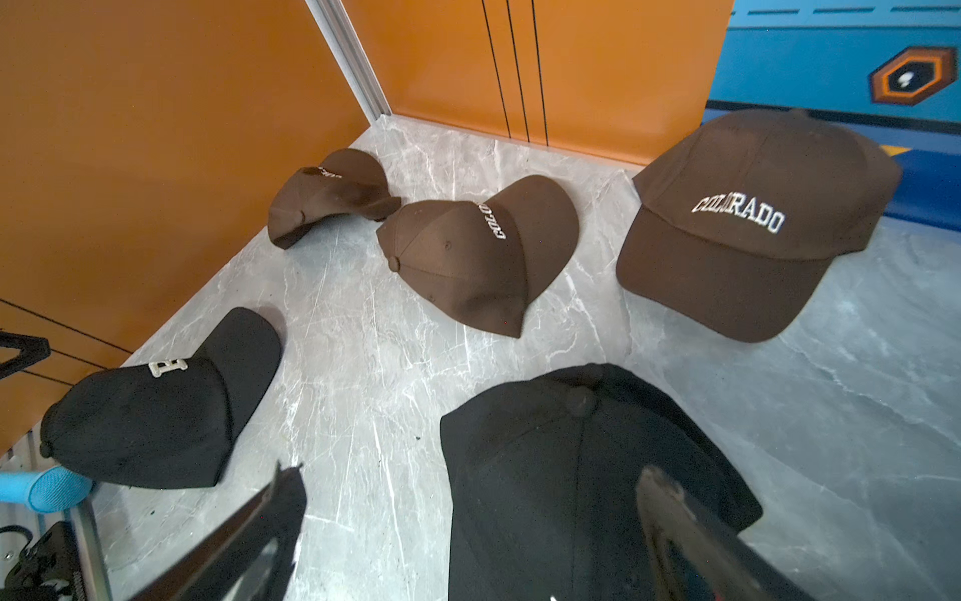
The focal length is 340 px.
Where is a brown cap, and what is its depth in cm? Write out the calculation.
Location: (769, 195)
Edges: (700, 322), (798, 113)
Apparent span = sqrt((798 - 700)^2 + (322 - 113)^2) = 231 px
Physical span ≈ 19.5 cm
Distance = focal length * physical span / apparent span = 340 * 19.5 / 231 = 28.7 cm
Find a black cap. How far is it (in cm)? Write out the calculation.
Location: (145, 426)
Edges: (146, 365), (202, 486)
Apparent span = sqrt((202 - 146)^2 + (486 - 365)^2) = 133 px
Physical span ≈ 14.3 cm
Distance = focal length * physical span / apparent span = 340 * 14.3 / 133 = 36.6 cm
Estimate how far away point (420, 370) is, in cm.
37.6
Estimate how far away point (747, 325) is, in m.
0.290
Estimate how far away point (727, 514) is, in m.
0.226
